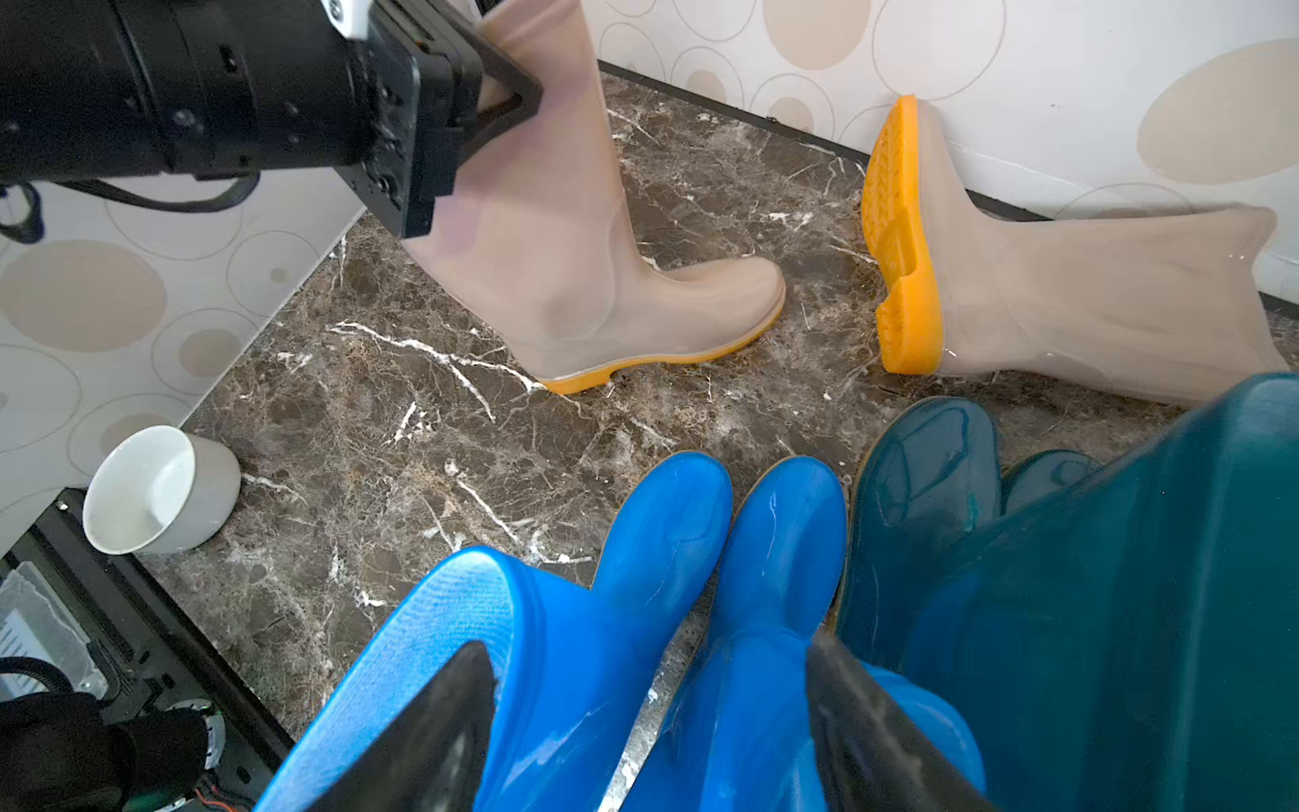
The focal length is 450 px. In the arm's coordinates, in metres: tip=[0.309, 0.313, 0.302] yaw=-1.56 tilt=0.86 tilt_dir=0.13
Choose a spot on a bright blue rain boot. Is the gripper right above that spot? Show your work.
Bright blue rain boot: at (521, 613)
Going straight down, the gripper lands at: (698, 620)
Error right in the picture ≈ -0.036 m
Error up in the picture ≈ 0.008 m
Picture right, in the arm's axes = (cos(yaw), sin(yaw)) = (cos(-1.56), sin(-1.56)) = (0.011, -1.000)
Picture up, in the arm's axes = (-sin(yaw), cos(yaw)) = (1.000, 0.011)
Move = error right · picture right + error up · picture up = -0.036 · (0.011, -1.000) + 0.008 · (1.000, 0.011) = (0.008, 0.036) m
Goal = tip + move = (0.309, 0.313) + (0.008, 0.036) = (0.317, 0.349) m
Length of the move = √(0.008² + 0.036²) = 0.037 m
Lined up (within 0.02 m)? 0.037 ≥ 0.02, so no
